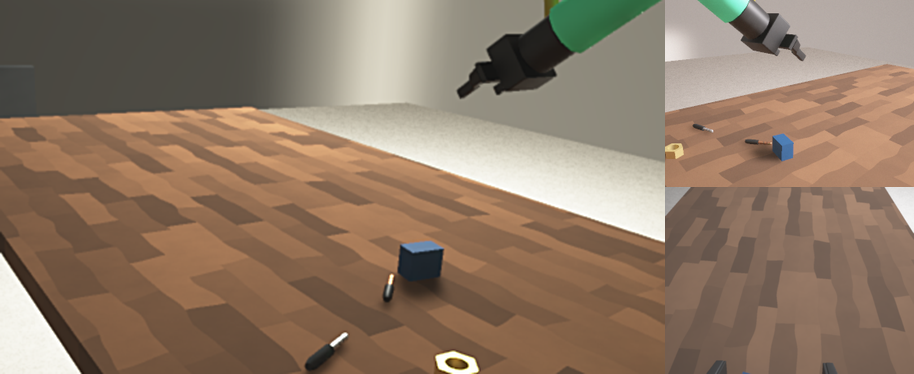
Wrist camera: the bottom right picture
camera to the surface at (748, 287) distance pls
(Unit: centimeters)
41.4 cm.
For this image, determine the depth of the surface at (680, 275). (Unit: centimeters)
43.0 cm.
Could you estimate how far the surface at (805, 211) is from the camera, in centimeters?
62.6 cm.
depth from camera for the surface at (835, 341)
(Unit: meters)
0.339 m.
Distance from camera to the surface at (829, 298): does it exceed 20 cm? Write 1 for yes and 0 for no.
1
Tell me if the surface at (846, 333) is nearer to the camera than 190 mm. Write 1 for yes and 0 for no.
0
